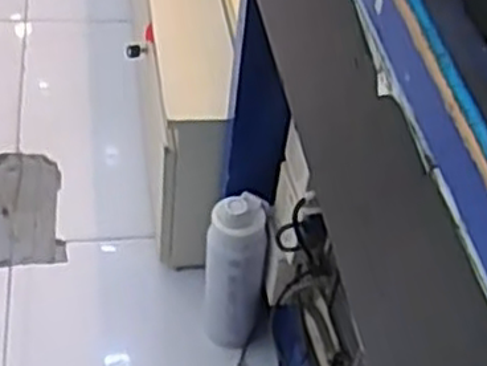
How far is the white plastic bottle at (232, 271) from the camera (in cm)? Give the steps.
Endpoints: (242, 193), (232, 350)
Real size ≈ 21.4 cm
Size in pixels = sqrt((242 - 232)^2 + (350 - 193)^2) = 157 px
Focal length ≈ 840 px
Distance = focal length * real size / size in pixels = 840 * 21.4 / 157 = 114.5 cm
